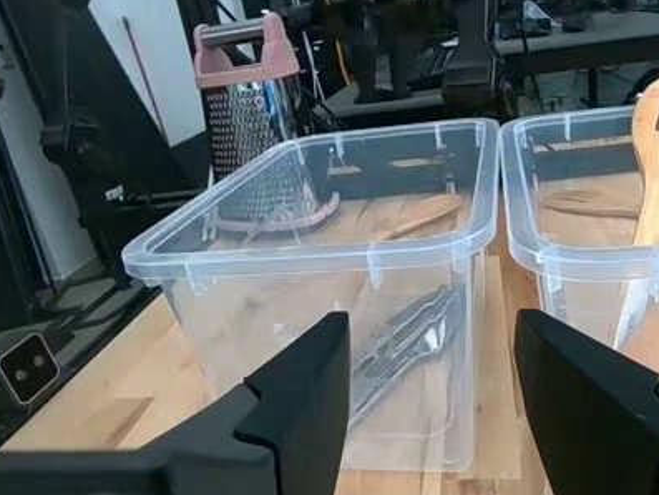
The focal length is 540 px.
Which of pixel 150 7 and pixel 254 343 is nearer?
pixel 254 343

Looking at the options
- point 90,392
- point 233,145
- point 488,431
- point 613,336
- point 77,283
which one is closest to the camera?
point 613,336

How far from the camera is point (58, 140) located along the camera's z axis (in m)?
0.763

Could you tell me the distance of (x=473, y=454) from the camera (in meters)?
0.302

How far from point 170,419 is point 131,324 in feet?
0.566

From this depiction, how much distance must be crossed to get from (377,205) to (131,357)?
25.2cm

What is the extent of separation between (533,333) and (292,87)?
2.068ft

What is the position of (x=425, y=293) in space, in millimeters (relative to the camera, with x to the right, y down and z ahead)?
(39, 18, 214)

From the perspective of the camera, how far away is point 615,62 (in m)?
1.064

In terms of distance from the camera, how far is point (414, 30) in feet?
1.636

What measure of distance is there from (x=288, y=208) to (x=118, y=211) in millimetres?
596

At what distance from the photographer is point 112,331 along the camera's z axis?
54.3 centimetres

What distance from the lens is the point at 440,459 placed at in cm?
28.0

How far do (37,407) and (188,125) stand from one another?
15.081ft

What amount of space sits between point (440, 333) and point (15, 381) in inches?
14.02

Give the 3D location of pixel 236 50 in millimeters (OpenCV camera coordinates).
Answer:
(-113, -245, 678)

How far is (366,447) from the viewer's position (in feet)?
0.943

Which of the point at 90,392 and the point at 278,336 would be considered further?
the point at 90,392

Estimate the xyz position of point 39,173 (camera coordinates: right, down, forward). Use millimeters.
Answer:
(-1563, -403, 3074)

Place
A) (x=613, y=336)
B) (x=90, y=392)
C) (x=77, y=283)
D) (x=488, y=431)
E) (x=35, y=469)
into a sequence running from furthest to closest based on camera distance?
(x=77, y=283) > (x=90, y=392) > (x=488, y=431) > (x=613, y=336) > (x=35, y=469)

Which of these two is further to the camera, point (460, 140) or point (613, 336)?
point (460, 140)

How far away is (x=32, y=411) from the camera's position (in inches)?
17.51

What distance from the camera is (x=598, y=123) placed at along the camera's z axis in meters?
0.386
